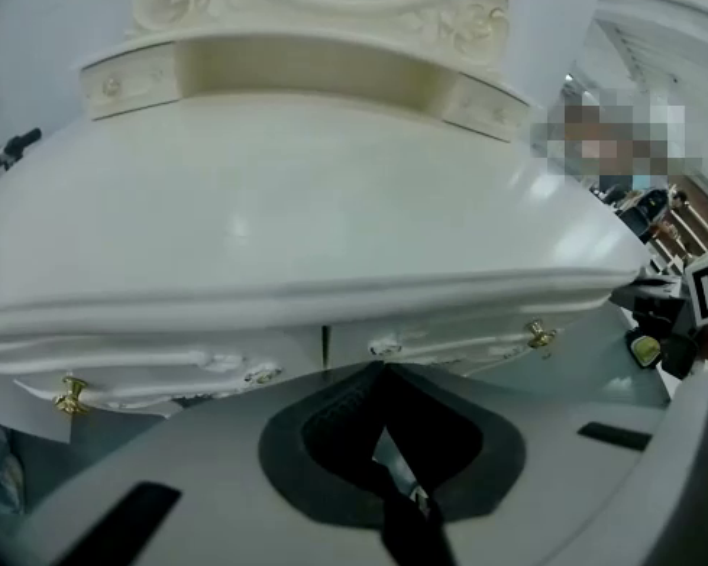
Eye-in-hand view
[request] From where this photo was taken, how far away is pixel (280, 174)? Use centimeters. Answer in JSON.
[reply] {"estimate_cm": 10.7}
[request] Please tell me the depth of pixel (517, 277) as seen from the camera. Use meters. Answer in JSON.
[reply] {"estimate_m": 0.083}
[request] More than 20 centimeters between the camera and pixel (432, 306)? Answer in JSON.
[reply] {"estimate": false}
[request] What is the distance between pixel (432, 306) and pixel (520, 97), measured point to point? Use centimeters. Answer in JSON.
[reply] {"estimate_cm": 40.1}
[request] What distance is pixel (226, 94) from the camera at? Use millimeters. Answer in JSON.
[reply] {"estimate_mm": 212}
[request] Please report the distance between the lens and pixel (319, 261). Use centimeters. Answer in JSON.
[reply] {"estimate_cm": 7.4}
